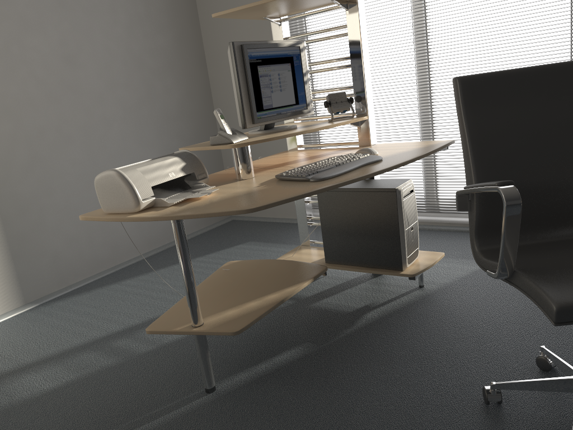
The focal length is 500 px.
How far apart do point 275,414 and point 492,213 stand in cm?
100

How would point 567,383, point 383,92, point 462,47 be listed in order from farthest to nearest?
point 383,92 > point 462,47 > point 567,383

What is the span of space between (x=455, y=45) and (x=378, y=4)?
62 centimetres

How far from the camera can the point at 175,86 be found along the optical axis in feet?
13.0

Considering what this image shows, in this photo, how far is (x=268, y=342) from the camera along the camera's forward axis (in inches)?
87.7

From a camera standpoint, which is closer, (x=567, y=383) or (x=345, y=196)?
(x=567, y=383)

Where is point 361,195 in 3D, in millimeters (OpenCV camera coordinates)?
(374, -99, 2464)

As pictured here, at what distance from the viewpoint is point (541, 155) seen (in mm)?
1531

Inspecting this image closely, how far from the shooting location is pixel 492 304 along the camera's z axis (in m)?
2.28

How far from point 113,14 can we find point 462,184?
267 cm

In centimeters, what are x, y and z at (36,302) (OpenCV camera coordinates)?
(-155, 54, 307)

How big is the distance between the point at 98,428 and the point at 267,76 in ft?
5.29

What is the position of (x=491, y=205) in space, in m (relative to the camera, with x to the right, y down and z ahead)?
(0.64, -0.03, 1.55)

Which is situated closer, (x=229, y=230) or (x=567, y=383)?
(x=567, y=383)

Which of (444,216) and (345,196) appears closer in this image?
(345,196)

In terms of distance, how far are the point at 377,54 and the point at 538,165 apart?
212 centimetres

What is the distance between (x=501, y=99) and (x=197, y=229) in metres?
3.04

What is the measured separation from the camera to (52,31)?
312cm

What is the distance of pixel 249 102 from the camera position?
2234mm

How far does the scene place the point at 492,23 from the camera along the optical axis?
297 cm

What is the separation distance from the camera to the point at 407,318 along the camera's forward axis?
7.42ft

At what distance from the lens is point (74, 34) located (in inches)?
127

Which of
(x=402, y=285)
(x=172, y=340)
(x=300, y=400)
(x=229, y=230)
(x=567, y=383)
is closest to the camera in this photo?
(x=567, y=383)
